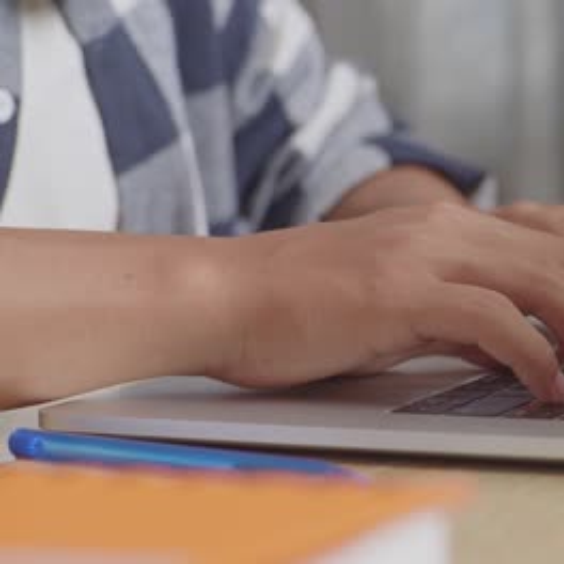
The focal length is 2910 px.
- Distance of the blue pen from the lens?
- 80.3 centimetres or so.
